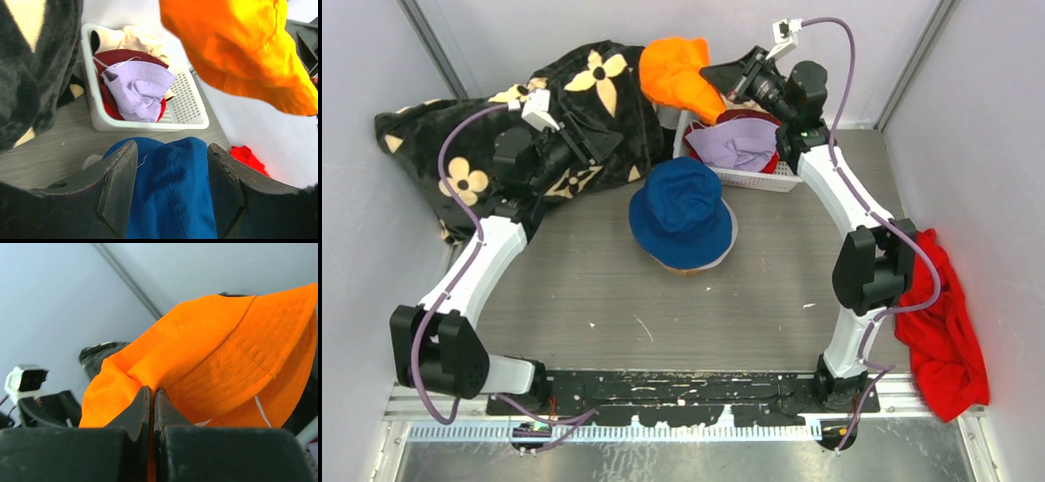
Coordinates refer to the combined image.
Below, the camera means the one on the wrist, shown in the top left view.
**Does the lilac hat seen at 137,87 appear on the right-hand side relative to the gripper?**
no

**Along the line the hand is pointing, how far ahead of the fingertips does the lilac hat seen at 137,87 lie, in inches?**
13.6 in

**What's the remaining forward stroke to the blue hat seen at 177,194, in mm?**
6 mm

